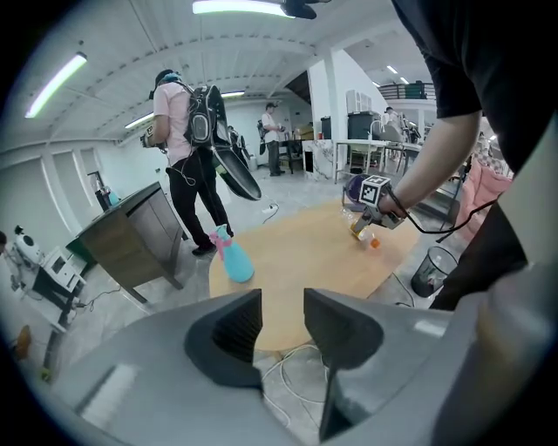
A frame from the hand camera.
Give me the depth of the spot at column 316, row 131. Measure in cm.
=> About 279.2 centimeters
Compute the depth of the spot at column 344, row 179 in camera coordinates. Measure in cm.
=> About 251.8 centimeters
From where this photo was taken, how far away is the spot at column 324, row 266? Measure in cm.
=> About 39.3 centimeters
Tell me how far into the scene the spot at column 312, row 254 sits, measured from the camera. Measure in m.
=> About 0.442 meters
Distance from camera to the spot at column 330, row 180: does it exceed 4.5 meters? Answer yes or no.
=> No
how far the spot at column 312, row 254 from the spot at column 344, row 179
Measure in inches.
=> About 103.8 inches
